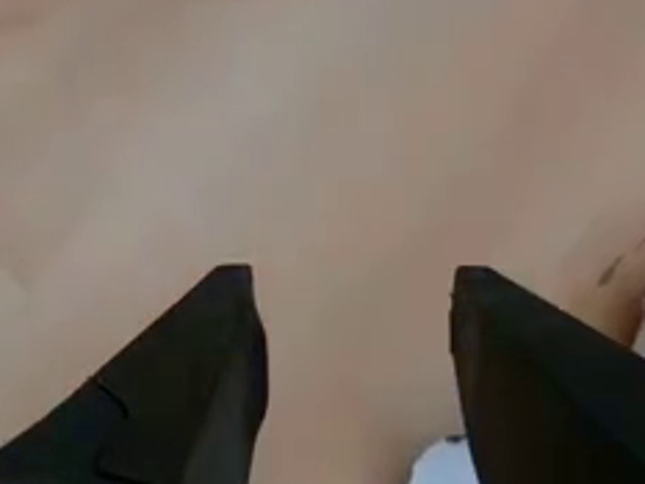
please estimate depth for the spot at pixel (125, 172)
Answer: approx. 20.4 centimetres
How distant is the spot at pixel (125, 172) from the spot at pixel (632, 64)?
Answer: approx. 14.2 centimetres
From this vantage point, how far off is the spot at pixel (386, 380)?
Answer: approx. 22.1 centimetres
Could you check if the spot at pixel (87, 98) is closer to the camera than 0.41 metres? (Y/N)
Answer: Y
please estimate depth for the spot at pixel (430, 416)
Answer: approx. 22.5 centimetres
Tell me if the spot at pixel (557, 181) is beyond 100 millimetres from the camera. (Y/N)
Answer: Y
